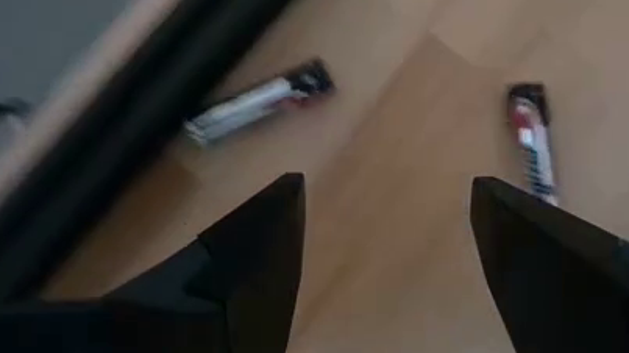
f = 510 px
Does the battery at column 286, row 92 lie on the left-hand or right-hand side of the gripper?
left
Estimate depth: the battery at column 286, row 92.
14.6 cm
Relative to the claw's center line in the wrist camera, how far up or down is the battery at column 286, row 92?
up by 1.0 cm
